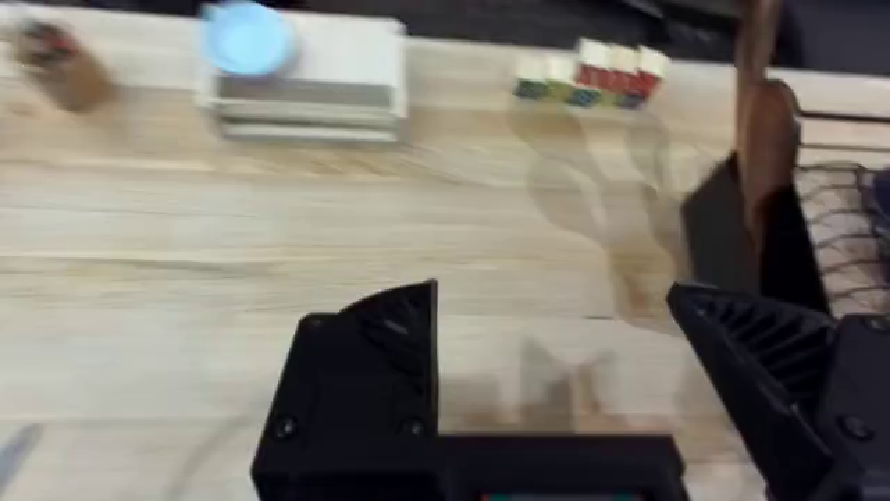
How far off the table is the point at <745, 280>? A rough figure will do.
Measured up from the table, the point at <745, 280> is at 11 centimeters.

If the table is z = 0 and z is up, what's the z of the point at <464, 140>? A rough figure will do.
The point at <464, 140> is 0 centimeters above the table.

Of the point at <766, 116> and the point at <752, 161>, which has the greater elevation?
Of the point at <766, 116> and the point at <752, 161>, the point at <766, 116> is higher.

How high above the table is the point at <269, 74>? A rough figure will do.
Relative to the table, the height of the point at <269, 74> is 7 centimeters.

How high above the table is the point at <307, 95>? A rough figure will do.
Measured up from the table, the point at <307, 95> is at 4 centimeters.

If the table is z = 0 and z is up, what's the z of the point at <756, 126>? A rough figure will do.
The point at <756, 126> is 16 centimeters above the table.

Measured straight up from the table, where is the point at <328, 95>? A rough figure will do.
Measured up from the table, the point at <328, 95> is at 5 centimeters.

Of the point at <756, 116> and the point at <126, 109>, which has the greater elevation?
The one that's higher is the point at <756, 116>.

